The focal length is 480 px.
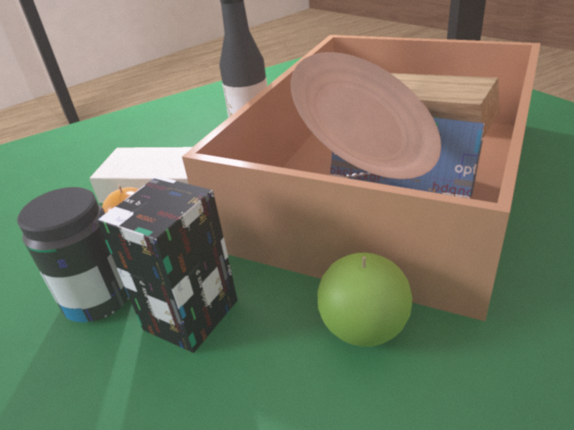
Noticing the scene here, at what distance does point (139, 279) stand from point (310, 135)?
413 mm

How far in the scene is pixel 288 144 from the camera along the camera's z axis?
0.669 meters

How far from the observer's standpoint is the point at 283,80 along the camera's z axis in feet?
2.029

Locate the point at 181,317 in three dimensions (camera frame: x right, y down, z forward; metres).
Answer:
(-0.088, 0.086, 0.397)

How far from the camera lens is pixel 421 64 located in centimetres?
70.7

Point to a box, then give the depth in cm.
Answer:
[172,260], 36.8 cm

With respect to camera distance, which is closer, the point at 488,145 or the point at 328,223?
the point at 328,223

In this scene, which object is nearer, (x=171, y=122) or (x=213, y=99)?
(x=171, y=122)

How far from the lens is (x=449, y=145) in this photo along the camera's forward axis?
0.536 m

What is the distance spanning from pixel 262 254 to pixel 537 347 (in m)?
0.267

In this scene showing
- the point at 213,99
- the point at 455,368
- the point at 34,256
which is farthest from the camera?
the point at 213,99

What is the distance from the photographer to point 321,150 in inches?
27.37

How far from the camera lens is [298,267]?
0.491 metres

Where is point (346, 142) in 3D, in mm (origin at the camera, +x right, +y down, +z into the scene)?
(60, -73, 479)

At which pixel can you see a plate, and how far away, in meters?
(365, 115), 0.516 meters

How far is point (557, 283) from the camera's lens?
45.0 centimetres

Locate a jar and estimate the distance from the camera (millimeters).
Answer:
(72, 253), 413 millimeters

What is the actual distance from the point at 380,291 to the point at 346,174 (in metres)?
0.251

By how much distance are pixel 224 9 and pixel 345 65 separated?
17.0 cm

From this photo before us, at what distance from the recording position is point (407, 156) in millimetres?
496
